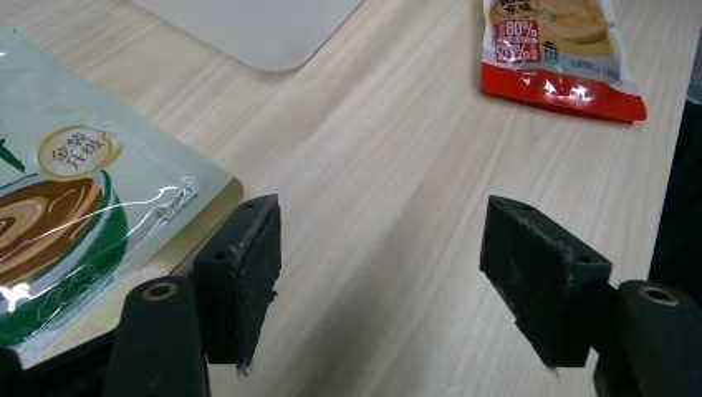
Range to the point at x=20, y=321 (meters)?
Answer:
Approximately 0.110 m
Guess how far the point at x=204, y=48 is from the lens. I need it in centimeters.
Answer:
Approximately 18.3 cm
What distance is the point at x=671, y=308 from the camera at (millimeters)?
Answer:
Approximately 61 mm
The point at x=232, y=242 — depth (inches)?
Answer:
Approximately 2.9 in
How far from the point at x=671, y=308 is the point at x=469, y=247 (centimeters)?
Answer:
Approximately 9.3 cm
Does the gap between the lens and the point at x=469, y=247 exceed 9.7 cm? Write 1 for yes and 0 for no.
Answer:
1
